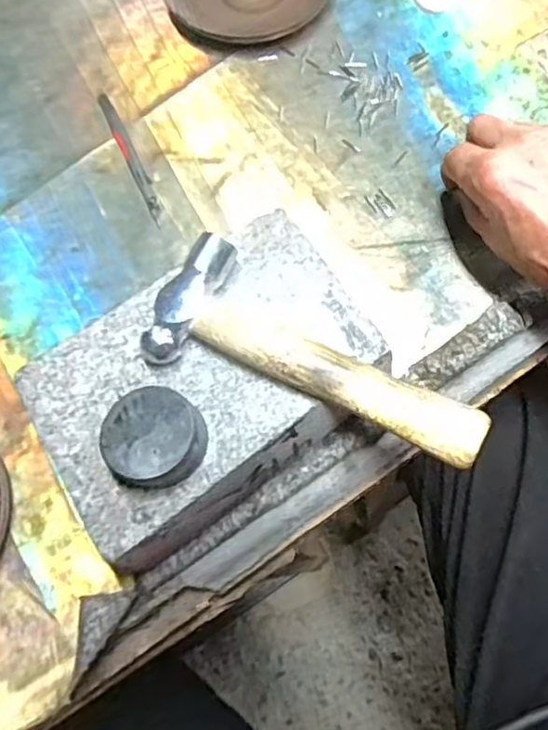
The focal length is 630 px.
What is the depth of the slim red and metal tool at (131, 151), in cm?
39.1
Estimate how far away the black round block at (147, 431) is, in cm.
25.7
